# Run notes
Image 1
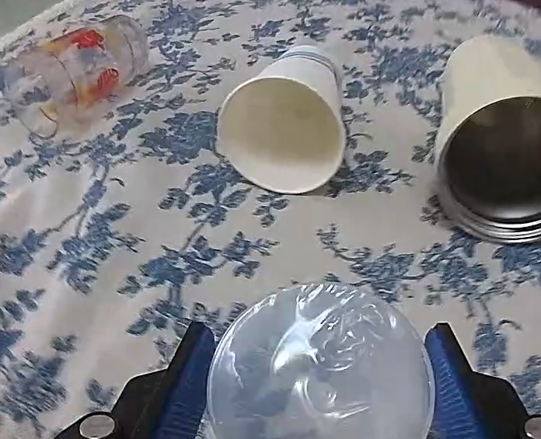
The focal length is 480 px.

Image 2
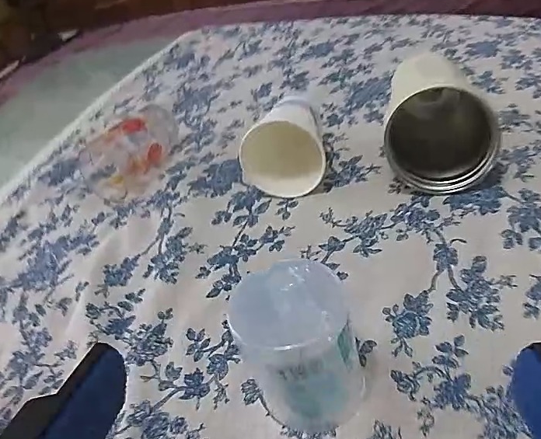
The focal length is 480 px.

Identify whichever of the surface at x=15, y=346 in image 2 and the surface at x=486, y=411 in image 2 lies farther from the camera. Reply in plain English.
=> The surface at x=15, y=346 in image 2 is farther.
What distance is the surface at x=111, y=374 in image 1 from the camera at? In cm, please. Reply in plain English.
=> Around 20 cm.
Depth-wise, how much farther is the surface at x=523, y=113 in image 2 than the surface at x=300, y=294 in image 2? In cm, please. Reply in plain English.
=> Estimated 21 cm.
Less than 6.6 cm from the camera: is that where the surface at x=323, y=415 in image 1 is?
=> no
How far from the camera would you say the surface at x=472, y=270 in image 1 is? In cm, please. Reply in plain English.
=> About 23 cm.
